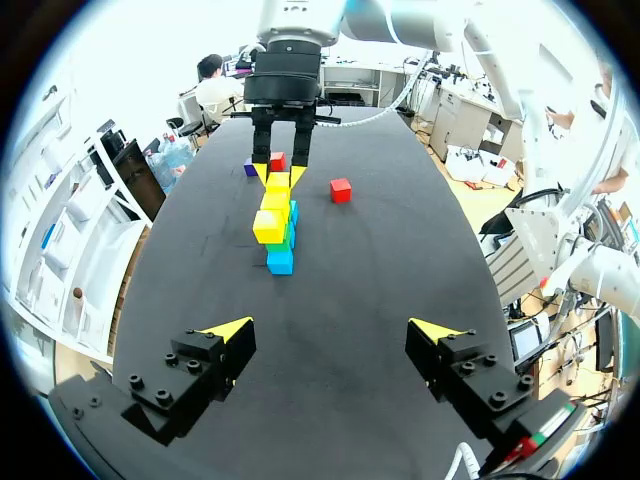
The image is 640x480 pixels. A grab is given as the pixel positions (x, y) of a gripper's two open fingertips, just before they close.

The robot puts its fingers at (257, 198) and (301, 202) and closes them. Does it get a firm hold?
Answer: Yes

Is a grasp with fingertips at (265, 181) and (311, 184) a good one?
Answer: No

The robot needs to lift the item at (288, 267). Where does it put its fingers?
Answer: [[253, 209], [304, 212]]

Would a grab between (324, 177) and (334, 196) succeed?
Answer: No

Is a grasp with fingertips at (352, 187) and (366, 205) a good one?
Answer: No

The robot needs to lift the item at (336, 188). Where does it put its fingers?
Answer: [[325, 196], [353, 191]]

